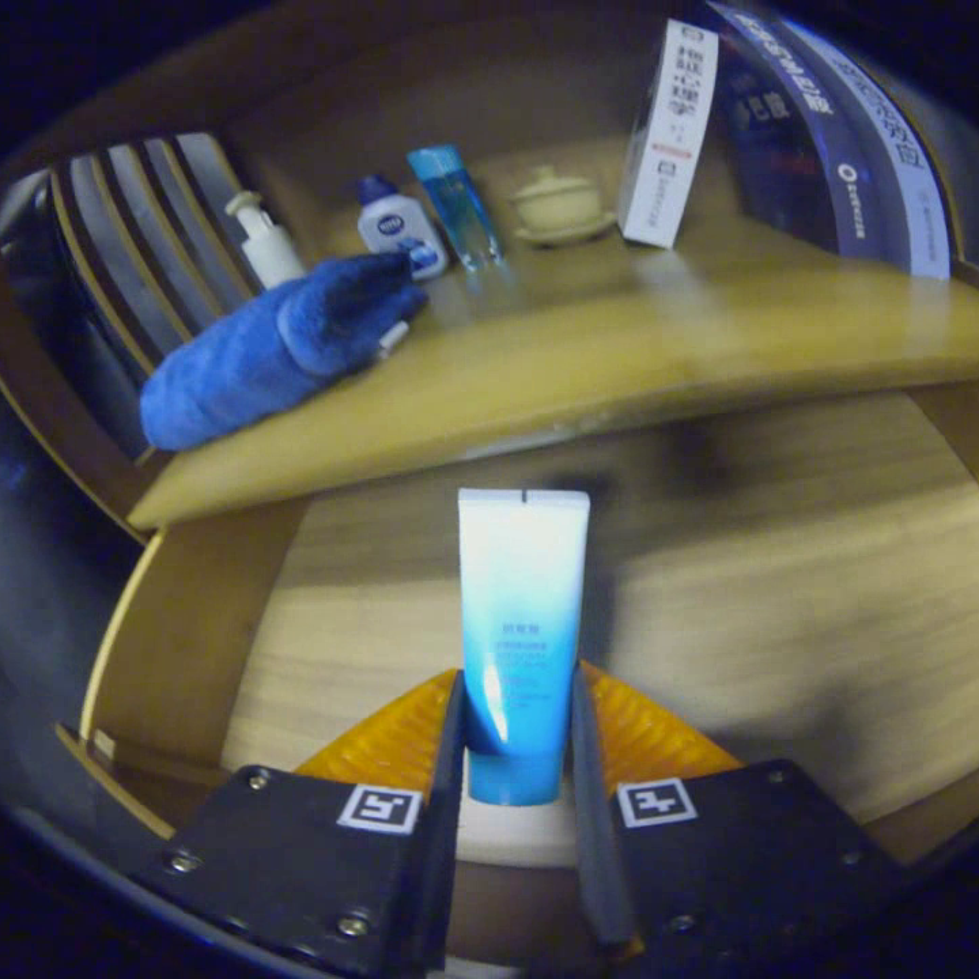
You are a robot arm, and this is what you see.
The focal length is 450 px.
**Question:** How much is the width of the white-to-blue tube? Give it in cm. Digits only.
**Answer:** 3.3

